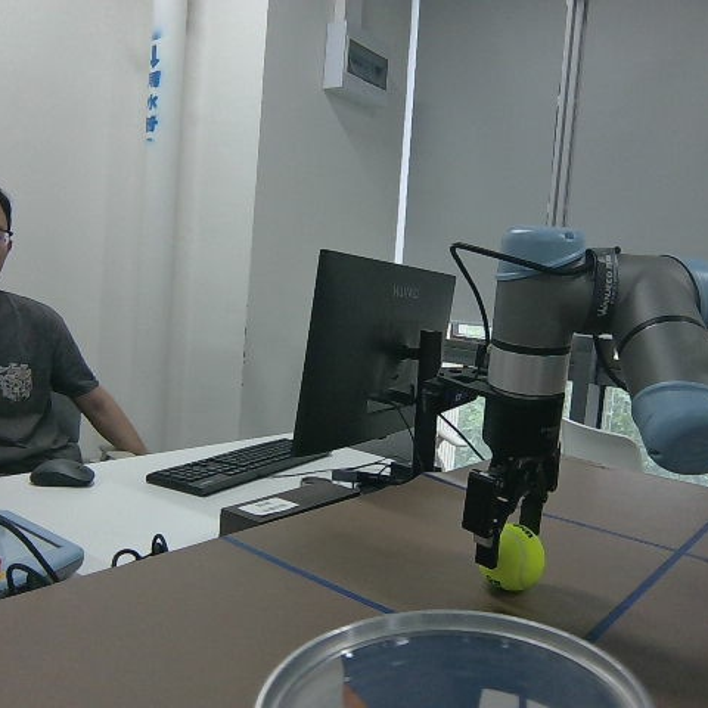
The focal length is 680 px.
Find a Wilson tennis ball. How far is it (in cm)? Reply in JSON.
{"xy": [519, 568], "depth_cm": 67.0}
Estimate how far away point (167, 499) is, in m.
1.186
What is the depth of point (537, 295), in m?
0.584
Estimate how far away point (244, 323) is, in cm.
239.2
